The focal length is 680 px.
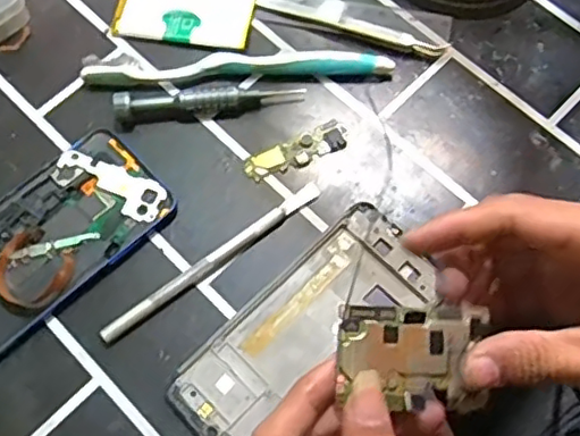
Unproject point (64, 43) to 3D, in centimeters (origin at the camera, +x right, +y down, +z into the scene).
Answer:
(-14.3, -11.0, 43.6)

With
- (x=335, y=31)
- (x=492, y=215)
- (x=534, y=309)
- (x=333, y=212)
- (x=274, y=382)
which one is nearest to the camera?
(x=492, y=215)

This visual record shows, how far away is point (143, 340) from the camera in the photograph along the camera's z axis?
364 millimetres

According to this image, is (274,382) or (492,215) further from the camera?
(274,382)

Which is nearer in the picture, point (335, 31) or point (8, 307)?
point (8, 307)

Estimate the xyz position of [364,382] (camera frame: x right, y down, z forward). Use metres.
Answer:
(0.028, 0.061, 0.251)

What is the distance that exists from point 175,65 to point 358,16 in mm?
118

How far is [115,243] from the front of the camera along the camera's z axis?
38.1cm

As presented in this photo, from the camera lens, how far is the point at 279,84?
1.370 feet

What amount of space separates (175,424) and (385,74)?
9.22 inches

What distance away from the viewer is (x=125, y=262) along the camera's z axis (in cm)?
38.0

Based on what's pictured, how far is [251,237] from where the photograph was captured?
376 millimetres

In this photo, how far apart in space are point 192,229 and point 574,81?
0.808 ft

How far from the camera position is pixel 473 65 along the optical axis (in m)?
0.419

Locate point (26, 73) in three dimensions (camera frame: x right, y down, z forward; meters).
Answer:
(-0.164, -0.090, 0.428)

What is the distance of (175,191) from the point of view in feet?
1.286

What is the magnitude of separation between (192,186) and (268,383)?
120mm

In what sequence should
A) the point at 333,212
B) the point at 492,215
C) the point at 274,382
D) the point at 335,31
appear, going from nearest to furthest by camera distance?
the point at 492,215
the point at 274,382
the point at 333,212
the point at 335,31

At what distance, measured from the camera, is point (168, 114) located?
409 mm

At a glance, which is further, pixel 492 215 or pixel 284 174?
pixel 284 174

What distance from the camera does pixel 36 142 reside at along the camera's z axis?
409 millimetres

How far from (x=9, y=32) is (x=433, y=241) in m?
0.315

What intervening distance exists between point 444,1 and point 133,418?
1.007 ft
